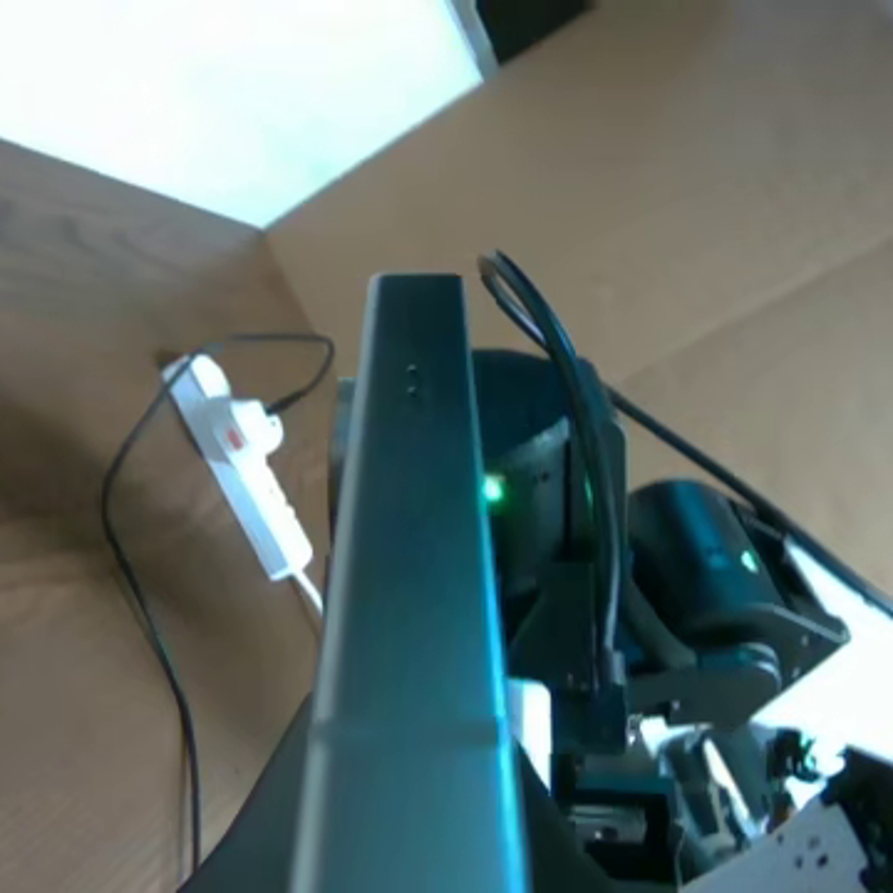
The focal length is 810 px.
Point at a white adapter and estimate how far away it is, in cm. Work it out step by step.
Pixel: (236, 432)
Opposite edges: (196, 356), (308, 561)
Span in the image = √((308 - 196)² + (561 - 356)²) = 234 px
Real span ≈ 20.3 cm
Depth = focal length · real span / span in the image = 810 · 20.3 / 234 = 70.3 cm
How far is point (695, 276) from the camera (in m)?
0.956
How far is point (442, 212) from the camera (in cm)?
104.0
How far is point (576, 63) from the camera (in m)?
0.980
